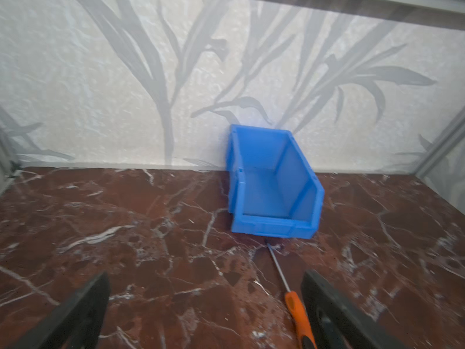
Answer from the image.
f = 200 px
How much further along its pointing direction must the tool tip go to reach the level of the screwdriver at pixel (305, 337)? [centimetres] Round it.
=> 9
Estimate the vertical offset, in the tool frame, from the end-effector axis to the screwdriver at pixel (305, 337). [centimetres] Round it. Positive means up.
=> -23
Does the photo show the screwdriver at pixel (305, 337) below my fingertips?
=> yes
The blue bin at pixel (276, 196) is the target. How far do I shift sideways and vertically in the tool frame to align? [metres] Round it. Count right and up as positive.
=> 0.18, -0.18
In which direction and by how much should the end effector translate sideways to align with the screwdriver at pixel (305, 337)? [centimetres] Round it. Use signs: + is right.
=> 14
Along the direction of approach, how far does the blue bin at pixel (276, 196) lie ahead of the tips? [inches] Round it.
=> 13
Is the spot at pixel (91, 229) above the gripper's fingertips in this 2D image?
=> yes
